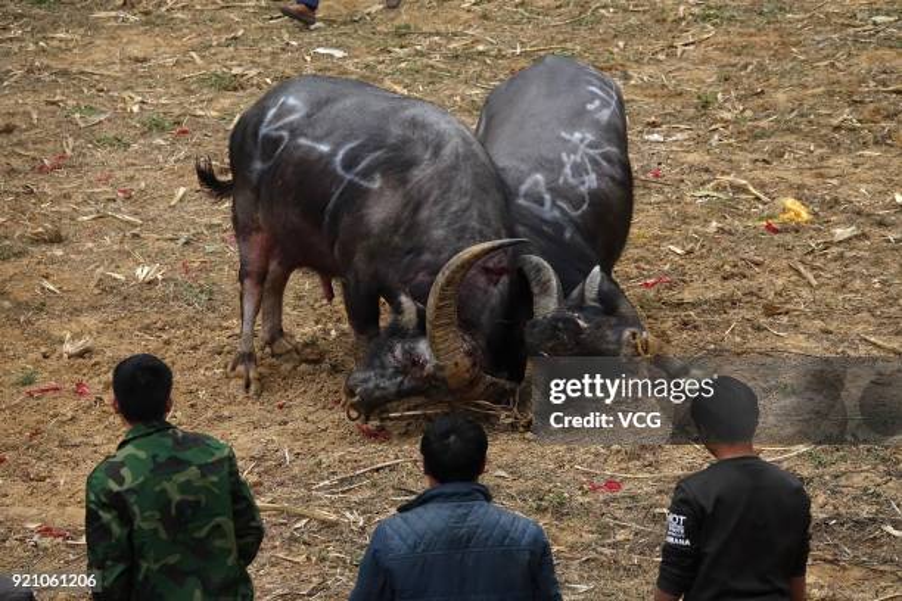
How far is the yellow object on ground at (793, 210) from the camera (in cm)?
1684.1
